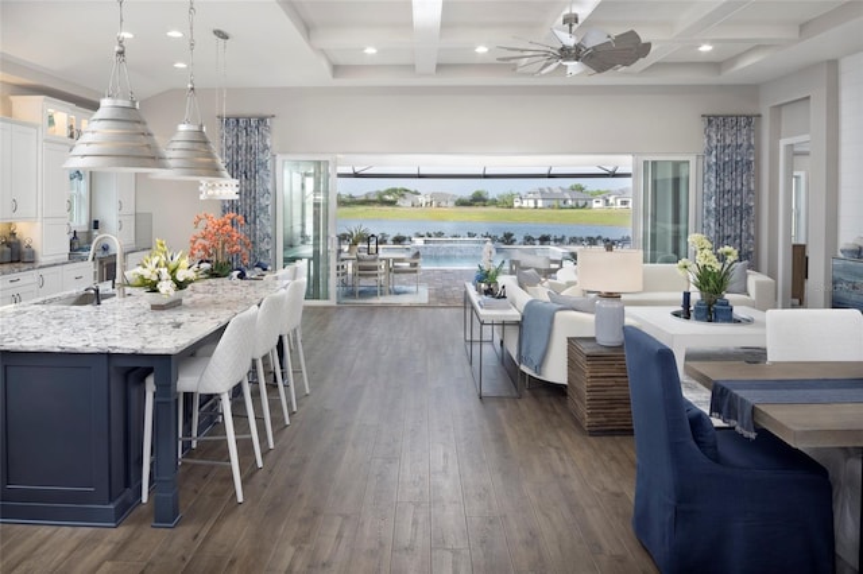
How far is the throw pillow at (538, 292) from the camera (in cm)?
596.7
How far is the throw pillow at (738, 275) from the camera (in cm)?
777.0
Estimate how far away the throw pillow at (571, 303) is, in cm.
514.5
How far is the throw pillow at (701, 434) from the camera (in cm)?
266.0
